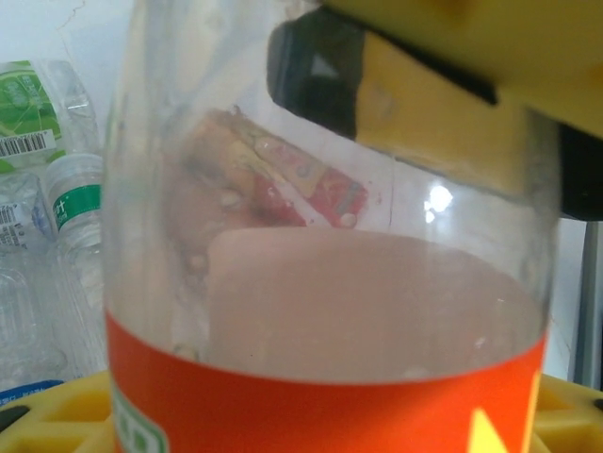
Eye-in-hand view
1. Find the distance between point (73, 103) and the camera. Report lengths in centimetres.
24 cm
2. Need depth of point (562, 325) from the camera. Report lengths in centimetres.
37 cm
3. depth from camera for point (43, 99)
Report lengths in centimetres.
23 cm
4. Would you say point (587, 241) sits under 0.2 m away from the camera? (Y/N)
N
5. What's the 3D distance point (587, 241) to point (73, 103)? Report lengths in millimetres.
566 mm
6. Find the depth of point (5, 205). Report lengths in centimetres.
24 cm
